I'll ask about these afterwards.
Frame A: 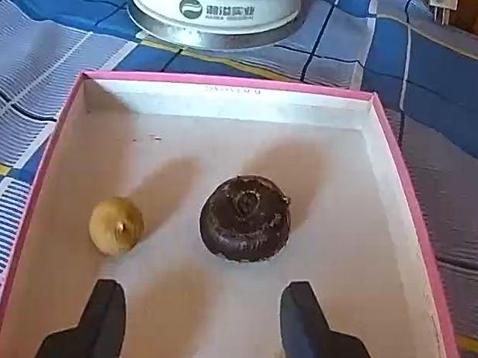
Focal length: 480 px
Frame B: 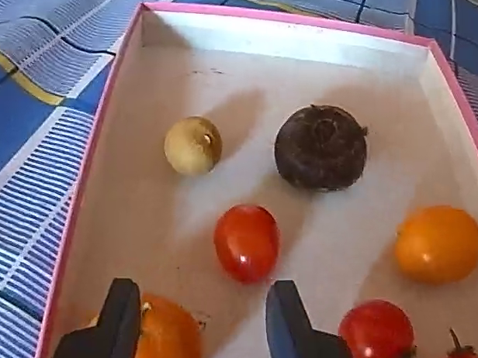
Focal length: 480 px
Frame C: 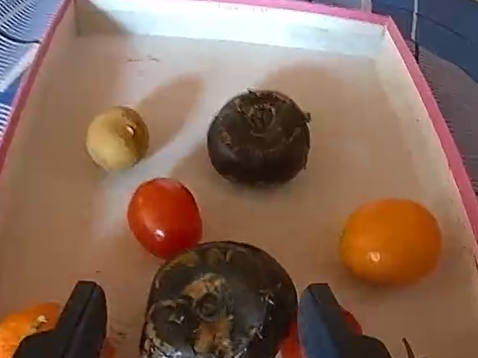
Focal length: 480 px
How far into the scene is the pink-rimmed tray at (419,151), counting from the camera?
approx. 21.6 centimeters
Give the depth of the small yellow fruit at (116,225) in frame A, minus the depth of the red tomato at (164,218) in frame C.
5.2 centimeters
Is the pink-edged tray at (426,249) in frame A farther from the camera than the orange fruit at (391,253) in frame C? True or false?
true
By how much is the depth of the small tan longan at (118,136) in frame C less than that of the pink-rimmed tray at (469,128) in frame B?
3.8 centimeters
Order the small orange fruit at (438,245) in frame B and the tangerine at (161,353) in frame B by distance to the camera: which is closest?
the tangerine
